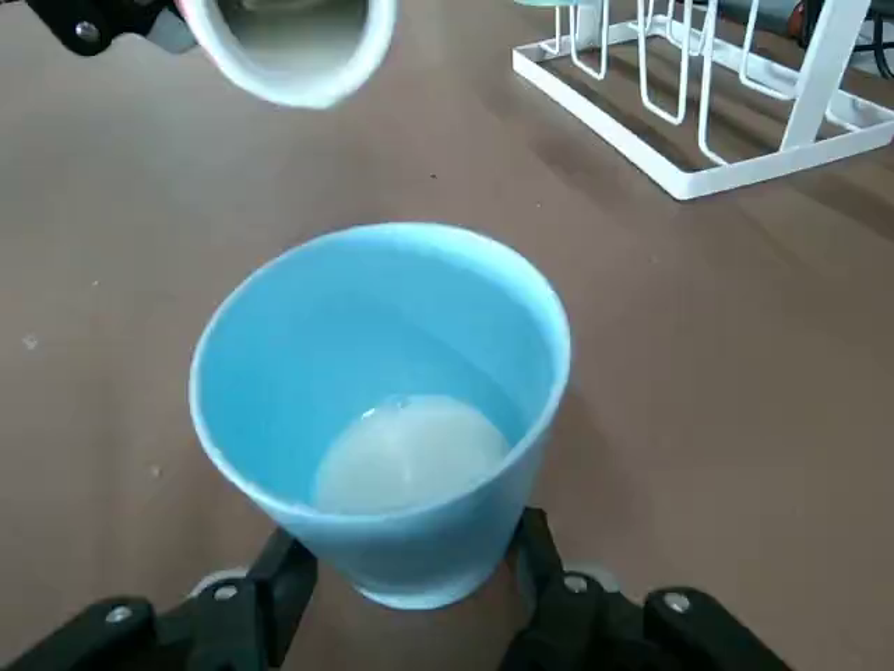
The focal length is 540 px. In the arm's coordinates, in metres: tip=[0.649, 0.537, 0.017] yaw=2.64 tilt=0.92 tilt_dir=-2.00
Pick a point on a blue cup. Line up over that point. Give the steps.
Blue cup: pixel (382, 406)
Going straight down, the gripper lands at: (419, 527)
Gap right in the image ≈ -0.011 m
Gap up in the image ≈ 0.034 m
Image right, in the arm's axes = (cos(yaw), sin(yaw)) = (cos(2.64), sin(2.64)) = (-0.877, 0.481)
Image up, in the arm's axes = (-sin(yaw), cos(yaw)) = (-0.481, -0.877)
Move = gap right * image right + gap up * image up = -0.011 * (-0.877, 0.481) + 0.034 * (-0.481, -0.877) = (-0.007, -0.035) m
New position = tip + move = (0.649, 0.537) + (-0.007, -0.035) = (0.642, 0.502) m
Length of the move = sqrt((-0.007)^2 + (-0.035)^2) = 0.036 m
Already lined up (within 0.02 m)? 0.036 >= 0.02, so no
